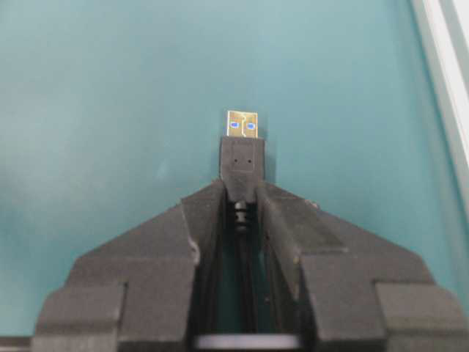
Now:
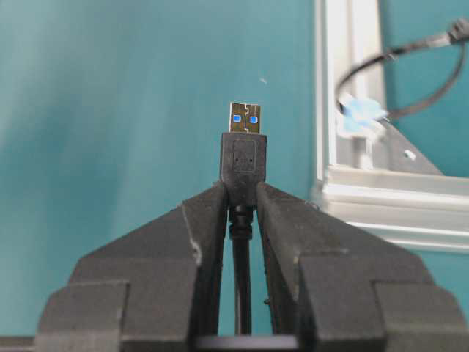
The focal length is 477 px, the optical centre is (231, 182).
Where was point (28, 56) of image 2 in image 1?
out of view
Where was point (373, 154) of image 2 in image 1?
out of view
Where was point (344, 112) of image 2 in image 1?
out of view
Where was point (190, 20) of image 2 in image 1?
out of view
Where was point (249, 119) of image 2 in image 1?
moved
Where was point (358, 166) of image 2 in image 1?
out of view
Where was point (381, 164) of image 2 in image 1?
out of view
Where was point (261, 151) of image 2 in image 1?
moved
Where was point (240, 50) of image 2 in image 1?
out of view
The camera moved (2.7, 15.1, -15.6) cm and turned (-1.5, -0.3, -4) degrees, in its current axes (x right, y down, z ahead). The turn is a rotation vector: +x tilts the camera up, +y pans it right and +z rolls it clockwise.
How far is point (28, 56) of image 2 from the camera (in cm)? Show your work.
Same point in image 1: out of view, so can't triangulate
Depth ≈ 26.9 cm
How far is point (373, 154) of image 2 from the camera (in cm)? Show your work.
Same point in image 1: out of view, so can't triangulate
Depth ≈ 23.4 cm
